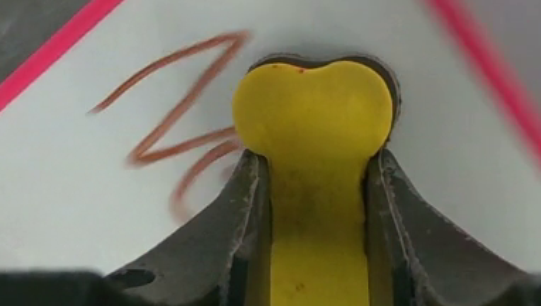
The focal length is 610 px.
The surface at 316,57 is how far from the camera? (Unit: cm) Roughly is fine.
15 centimeters
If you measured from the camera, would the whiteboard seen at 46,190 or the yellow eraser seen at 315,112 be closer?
the yellow eraser
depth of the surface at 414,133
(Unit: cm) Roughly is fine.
14 centimeters
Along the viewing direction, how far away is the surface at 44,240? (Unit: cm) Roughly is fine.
19 centimeters
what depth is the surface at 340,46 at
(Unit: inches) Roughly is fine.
6 inches
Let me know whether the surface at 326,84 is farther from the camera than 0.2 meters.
no
